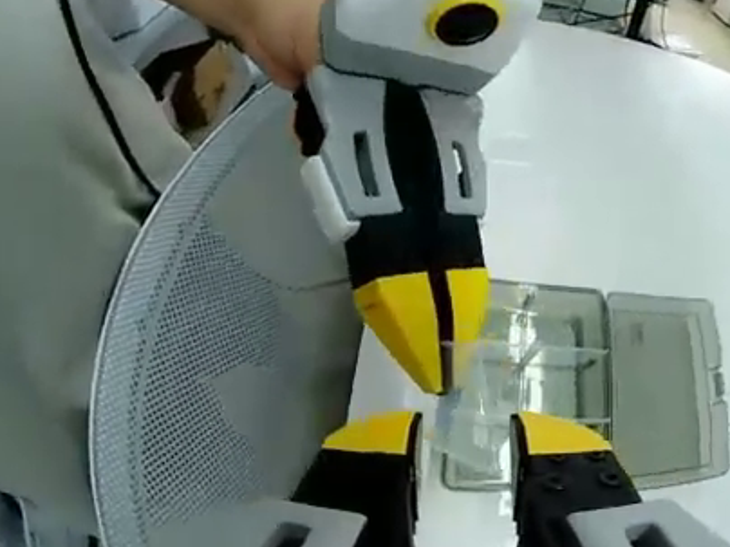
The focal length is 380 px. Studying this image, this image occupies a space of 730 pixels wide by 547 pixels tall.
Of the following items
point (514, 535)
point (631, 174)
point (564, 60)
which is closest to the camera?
point (514, 535)

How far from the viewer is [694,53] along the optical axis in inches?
64.99

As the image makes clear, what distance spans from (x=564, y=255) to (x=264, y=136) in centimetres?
29.7

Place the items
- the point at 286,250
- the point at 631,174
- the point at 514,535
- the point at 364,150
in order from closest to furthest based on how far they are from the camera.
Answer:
1. the point at 364,150
2. the point at 514,535
3. the point at 286,250
4. the point at 631,174

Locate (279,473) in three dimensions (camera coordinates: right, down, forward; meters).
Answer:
(-0.077, 0.162, 0.276)

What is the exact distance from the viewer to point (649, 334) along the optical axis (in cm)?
25.3

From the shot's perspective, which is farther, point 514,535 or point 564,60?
point 564,60

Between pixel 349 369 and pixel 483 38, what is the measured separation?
0.292 meters

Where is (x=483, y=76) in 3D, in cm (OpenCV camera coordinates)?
(4.7, -8.3, 13.9)

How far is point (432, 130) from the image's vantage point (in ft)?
0.492

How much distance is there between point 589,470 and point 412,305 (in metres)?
0.079

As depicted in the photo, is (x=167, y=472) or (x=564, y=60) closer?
(x=167, y=472)

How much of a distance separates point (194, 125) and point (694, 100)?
1661 millimetres

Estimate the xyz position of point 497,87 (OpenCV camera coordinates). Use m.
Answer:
(0.181, -0.268, 0.476)

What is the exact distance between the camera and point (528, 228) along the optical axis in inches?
14.03

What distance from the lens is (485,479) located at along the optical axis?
22.1 centimetres

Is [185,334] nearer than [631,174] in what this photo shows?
Yes

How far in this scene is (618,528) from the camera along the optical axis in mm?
44

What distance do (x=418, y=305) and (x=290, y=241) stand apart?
210 millimetres

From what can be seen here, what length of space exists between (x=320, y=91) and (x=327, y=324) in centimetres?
24.0

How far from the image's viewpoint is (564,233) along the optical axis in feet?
1.138

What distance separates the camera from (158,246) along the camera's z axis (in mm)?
228

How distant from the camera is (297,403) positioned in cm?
30.6
